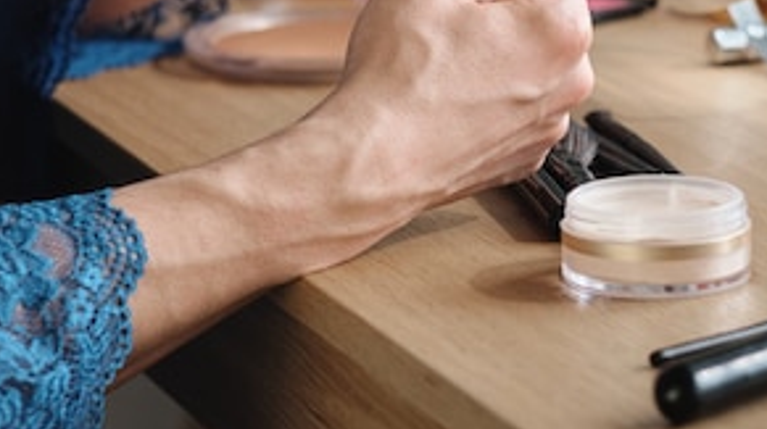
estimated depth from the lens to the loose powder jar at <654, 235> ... 46 in
